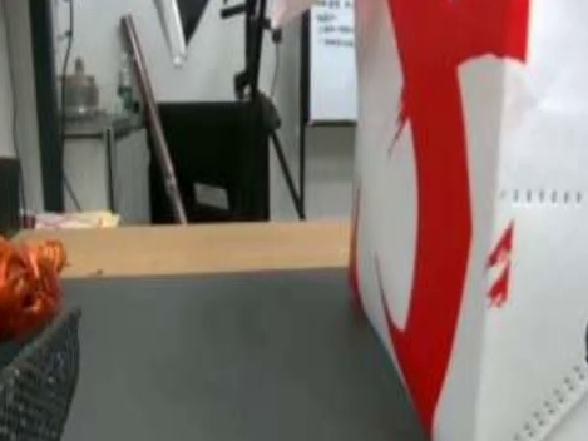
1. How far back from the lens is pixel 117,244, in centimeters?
Looks like 69.7 cm.
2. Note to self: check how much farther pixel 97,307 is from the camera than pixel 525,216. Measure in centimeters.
27.9 cm more distance.
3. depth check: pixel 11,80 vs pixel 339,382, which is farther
That's pixel 11,80.
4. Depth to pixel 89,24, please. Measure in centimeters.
Roughly 255.1 cm.
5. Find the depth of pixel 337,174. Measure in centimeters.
Its depth is about 294.3 cm.
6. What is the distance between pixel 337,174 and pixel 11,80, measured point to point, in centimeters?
188.0 cm or so.
